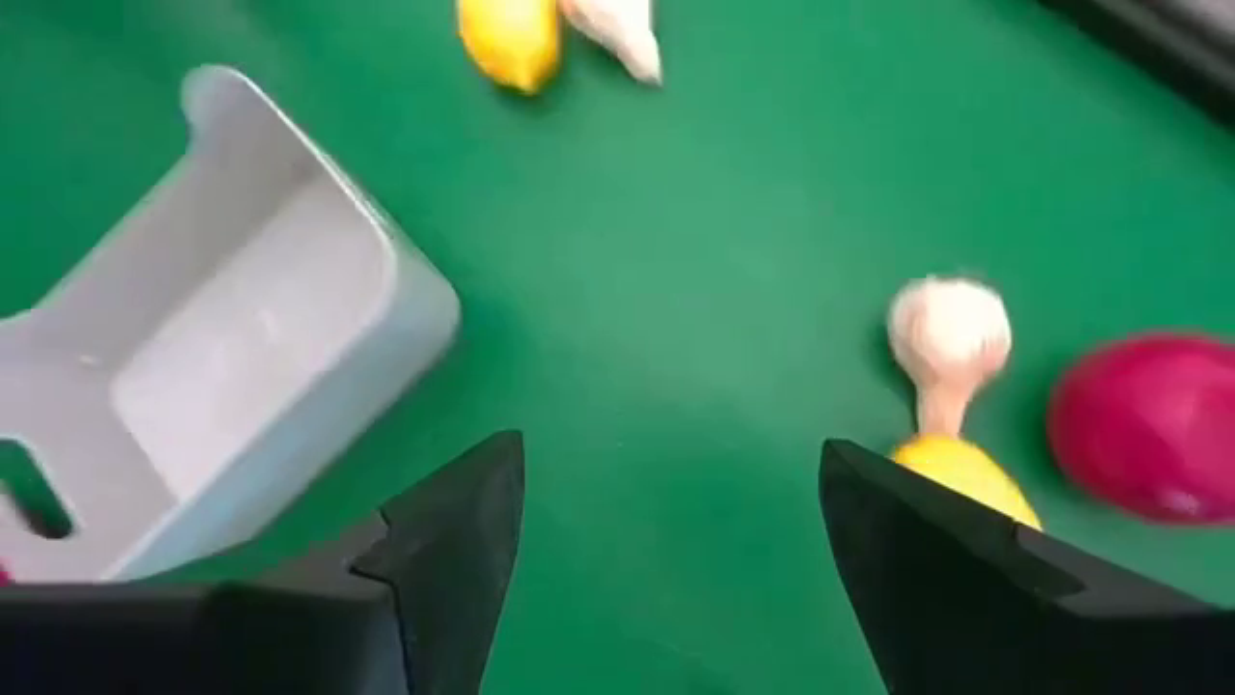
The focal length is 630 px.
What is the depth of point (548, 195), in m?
0.311
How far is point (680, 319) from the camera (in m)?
0.290
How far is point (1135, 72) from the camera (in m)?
0.272
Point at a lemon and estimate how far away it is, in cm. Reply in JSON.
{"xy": [508, 27], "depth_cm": 28.3}
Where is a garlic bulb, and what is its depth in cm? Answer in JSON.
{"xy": [950, 329], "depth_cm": 23.0}
